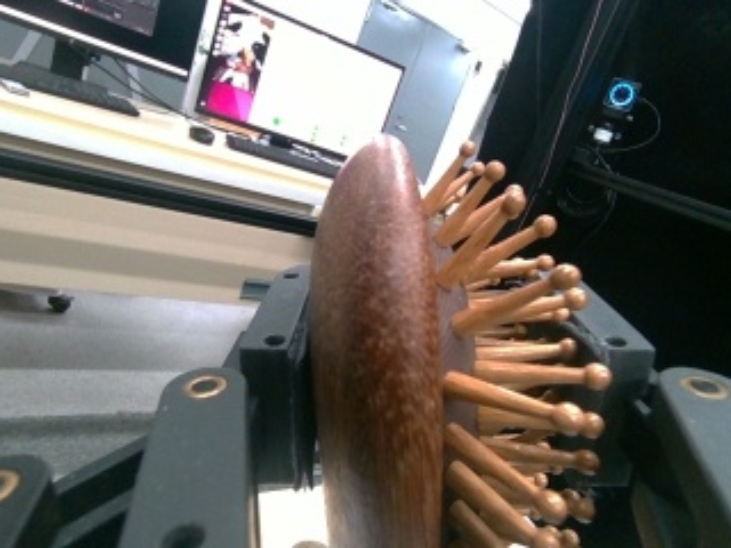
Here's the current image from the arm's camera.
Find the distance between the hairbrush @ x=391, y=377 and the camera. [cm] roughly 6.8 cm
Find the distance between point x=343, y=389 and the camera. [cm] roughly 7.2 cm
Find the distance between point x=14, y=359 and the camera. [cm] roughly 138.6 cm
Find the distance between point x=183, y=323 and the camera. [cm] roughly 187.0 cm
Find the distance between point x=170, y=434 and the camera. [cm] roughly 6.4 cm
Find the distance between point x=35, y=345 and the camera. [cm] roughly 146.7 cm
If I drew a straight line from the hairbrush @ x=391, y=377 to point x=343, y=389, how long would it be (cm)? roughly 0.8 cm
